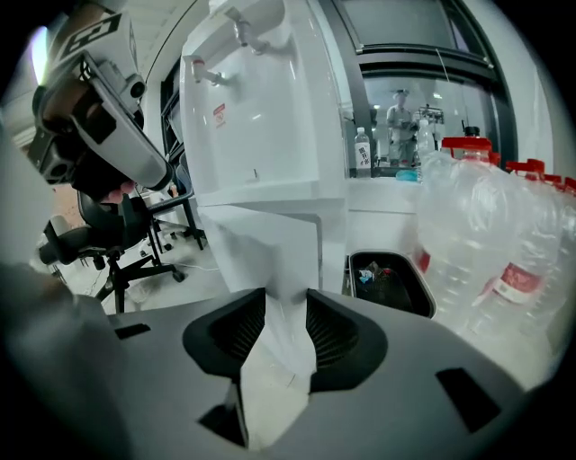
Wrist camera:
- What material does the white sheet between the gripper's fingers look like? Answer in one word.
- Paper
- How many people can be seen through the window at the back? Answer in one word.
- One
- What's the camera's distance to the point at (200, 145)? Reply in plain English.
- 0.225 m or so.
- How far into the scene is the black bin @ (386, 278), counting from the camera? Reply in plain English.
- 0.326 m.
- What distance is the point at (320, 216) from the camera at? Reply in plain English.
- Around 0.197 m.
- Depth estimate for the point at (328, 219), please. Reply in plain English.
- It's roughly 0.194 m from the lens.
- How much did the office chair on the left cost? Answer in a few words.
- Can't tell from the photo
